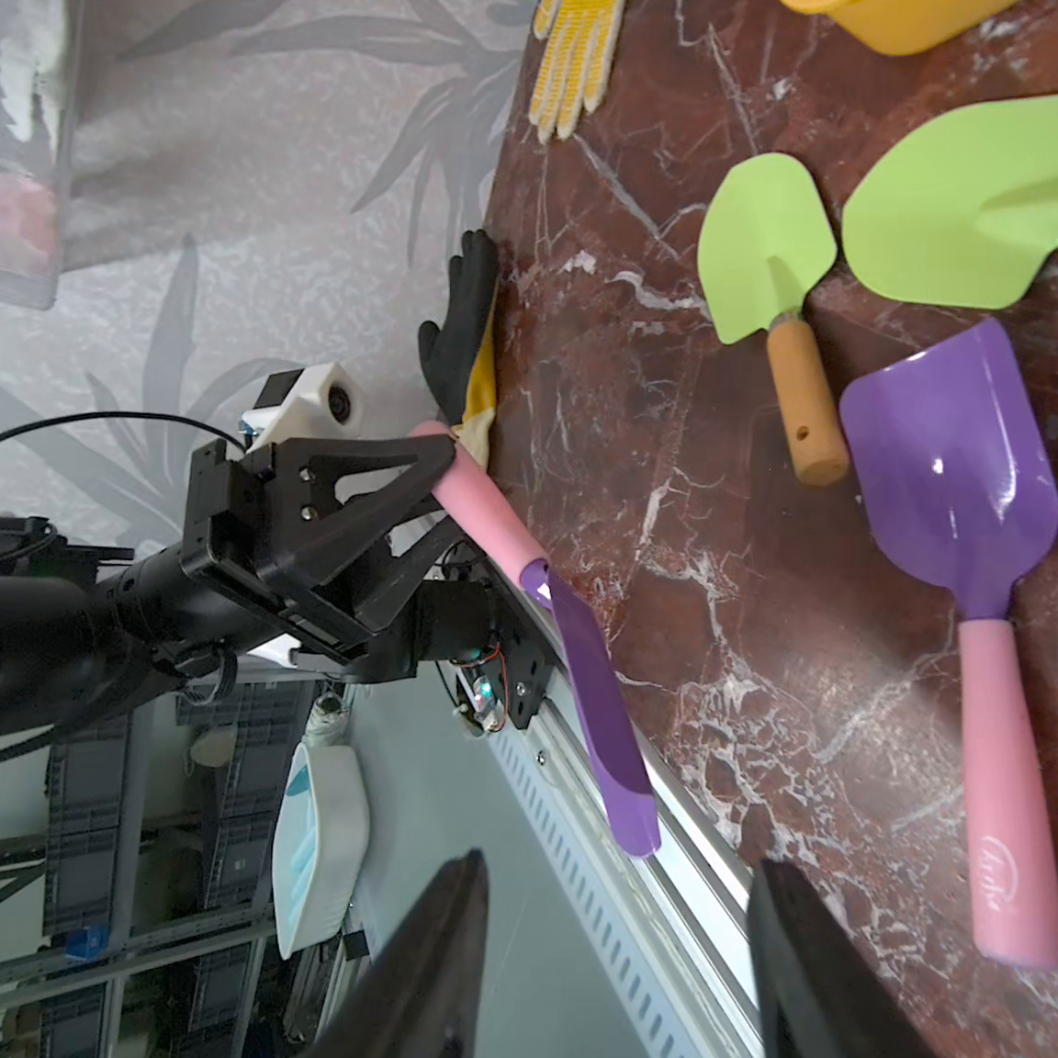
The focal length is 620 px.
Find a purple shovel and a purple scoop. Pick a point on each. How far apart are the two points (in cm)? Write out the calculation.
Purple shovel: at (937, 419), depth: about 24.1 cm
Purple scoop: at (955, 472), depth: about 23.8 cm
Difference in the image plane: about 2.0 cm
Depth difference = 24.1 - 23.8 = 0.3 cm
Total distance = sqrt(difference in the image plane^2 + depth difference^2) = sqrt(2.0^2 + 0.3^2) = 2.0 cm
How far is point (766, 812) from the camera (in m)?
0.308
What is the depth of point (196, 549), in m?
0.234
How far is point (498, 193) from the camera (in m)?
0.616
